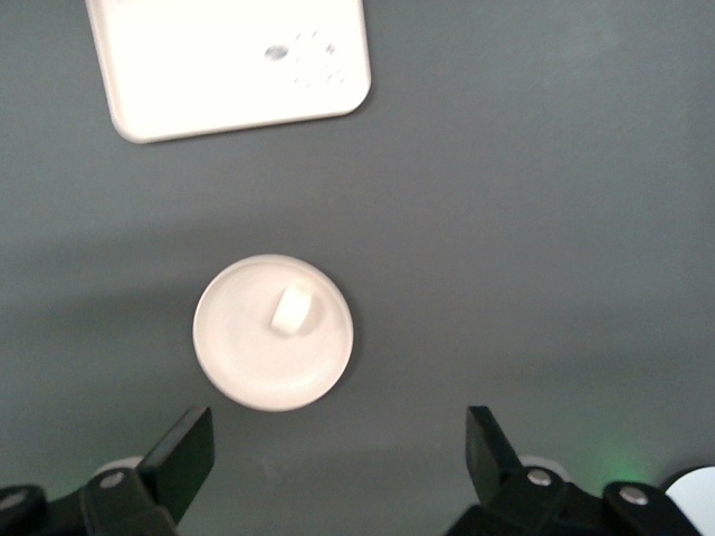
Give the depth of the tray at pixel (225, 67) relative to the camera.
504 millimeters
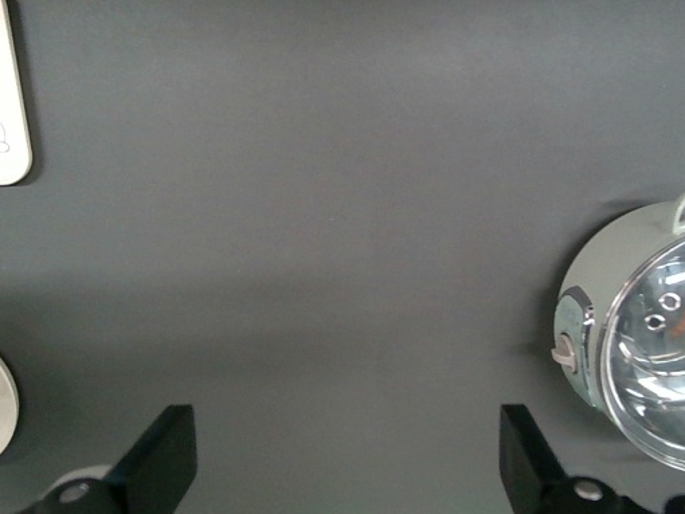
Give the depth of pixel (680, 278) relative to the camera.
495 millimeters
